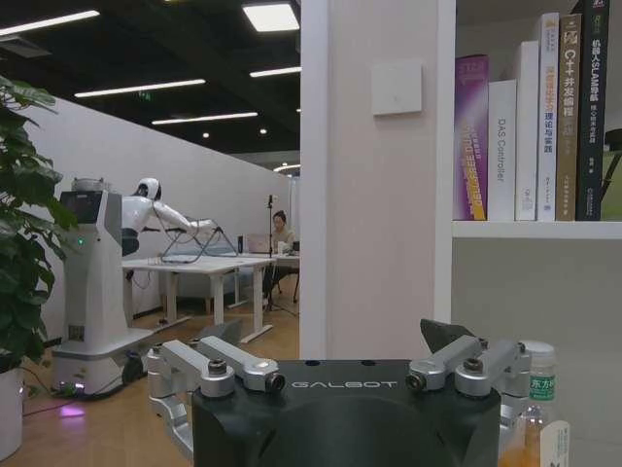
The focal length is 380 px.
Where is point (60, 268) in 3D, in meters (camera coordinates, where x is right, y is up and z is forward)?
(-2.127, -0.261, 3.245)

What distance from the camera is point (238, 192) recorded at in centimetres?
588.5

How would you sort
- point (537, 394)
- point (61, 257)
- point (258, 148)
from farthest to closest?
point (258, 148) → point (61, 257) → point (537, 394)

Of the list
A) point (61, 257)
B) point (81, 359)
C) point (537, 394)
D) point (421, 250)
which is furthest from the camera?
point (81, 359)

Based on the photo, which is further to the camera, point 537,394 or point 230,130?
point 230,130

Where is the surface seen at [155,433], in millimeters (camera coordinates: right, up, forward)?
(-784, -1000, 1935)

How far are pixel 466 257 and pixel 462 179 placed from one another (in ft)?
0.688

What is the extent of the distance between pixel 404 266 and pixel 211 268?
2580 millimetres

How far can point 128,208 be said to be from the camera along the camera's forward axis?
103.42 inches

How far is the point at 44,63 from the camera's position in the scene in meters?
6.388

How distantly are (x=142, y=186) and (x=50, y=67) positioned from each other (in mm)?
5417

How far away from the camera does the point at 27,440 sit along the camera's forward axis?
6.239ft

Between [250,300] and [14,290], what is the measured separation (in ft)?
11.935

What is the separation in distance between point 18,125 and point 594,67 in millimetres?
2135

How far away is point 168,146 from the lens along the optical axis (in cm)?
461.4

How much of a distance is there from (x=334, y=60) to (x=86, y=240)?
84.05 inches

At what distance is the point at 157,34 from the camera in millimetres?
4901

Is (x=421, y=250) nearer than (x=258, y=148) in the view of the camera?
Yes

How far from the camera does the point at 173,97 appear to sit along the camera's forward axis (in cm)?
703.2

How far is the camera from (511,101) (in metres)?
0.451

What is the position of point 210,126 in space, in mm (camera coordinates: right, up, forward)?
(-1822, 2030, 6981)

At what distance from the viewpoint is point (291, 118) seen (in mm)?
7051

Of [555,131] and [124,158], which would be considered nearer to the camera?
[555,131]
